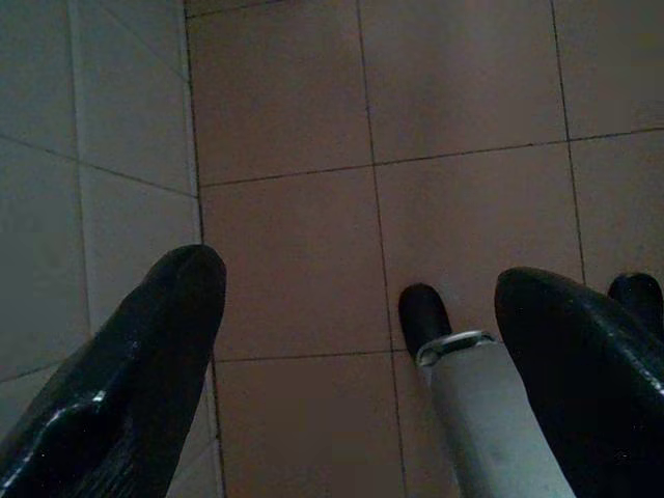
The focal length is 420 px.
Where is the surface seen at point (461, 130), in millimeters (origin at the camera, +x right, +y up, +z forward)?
(187, 178, 628)

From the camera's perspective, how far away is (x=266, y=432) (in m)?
0.69

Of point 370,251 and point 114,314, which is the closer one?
point 114,314

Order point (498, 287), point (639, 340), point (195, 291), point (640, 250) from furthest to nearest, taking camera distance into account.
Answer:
point (640, 250) > point (498, 287) > point (195, 291) > point (639, 340)

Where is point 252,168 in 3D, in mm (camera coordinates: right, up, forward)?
(-135, 132, 686)

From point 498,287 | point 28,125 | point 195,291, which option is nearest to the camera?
point 195,291

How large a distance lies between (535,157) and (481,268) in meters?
0.18

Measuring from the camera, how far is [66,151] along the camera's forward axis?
0.43 meters

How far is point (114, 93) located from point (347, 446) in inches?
23.49

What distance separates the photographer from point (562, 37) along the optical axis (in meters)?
0.60

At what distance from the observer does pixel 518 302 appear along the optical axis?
9.2 cm

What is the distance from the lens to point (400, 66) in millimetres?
643

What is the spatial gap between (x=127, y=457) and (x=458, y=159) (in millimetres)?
629

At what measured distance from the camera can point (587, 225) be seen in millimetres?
598

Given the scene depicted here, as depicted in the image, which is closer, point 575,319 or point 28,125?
point 575,319

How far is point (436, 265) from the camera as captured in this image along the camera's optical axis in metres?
0.64

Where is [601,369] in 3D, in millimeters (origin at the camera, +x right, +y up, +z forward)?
(41, -19, 65)

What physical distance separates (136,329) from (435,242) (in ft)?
1.96

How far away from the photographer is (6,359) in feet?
1.16

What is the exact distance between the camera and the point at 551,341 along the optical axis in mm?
79

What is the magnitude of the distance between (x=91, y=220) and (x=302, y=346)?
1.157ft

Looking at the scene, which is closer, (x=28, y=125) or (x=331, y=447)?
(x=28, y=125)

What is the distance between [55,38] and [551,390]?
543 mm
